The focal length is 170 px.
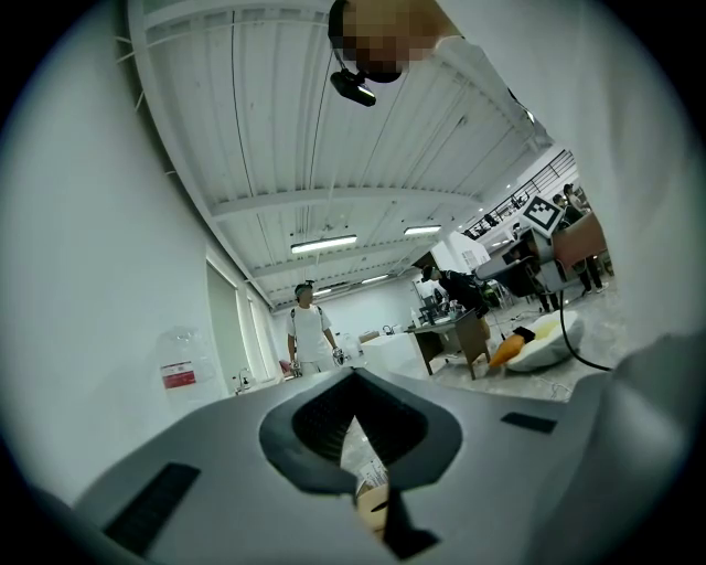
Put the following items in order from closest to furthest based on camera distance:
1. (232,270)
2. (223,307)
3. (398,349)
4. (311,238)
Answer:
(223,307), (232,270), (311,238), (398,349)

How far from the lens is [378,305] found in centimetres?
554.4

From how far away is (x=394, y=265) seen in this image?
5.28m

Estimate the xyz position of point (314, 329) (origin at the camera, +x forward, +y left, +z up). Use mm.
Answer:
(1927, 482, -536)

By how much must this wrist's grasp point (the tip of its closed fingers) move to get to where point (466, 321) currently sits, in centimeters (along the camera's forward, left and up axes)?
(178.6, -143.0, -42.5)

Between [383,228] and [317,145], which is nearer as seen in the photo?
[317,145]

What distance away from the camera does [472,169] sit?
89.53 inches

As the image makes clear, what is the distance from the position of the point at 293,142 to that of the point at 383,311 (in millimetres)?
5027

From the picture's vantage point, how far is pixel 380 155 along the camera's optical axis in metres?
1.86

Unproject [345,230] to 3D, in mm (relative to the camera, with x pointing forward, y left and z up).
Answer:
(3254, 187, 1110)

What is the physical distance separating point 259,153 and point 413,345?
15.080 feet

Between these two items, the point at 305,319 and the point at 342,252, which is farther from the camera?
the point at 342,252

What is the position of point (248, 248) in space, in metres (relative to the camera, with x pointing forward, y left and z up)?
(2.956, 2.127, 0.723)

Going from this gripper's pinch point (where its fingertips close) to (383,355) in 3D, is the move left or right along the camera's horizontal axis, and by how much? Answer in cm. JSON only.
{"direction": "right", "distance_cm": 64.3}

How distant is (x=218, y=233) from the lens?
6.155ft

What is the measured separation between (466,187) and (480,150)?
0.90m

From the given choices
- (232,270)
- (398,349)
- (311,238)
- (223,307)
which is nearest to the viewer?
(223,307)

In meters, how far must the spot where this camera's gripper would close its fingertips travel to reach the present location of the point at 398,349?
4.08

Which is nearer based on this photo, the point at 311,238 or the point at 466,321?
the point at 466,321

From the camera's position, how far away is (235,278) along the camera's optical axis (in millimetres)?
2773

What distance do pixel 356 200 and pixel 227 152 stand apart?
1771mm

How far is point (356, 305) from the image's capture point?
17.870 ft

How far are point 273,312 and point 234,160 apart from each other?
4.42m

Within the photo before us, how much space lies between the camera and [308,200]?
2.07 meters

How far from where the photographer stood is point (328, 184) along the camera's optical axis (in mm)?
2130

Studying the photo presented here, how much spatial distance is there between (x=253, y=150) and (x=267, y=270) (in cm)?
280.6

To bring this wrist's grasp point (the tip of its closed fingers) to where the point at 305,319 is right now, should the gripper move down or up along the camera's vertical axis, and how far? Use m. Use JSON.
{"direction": "down", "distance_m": 0.363}
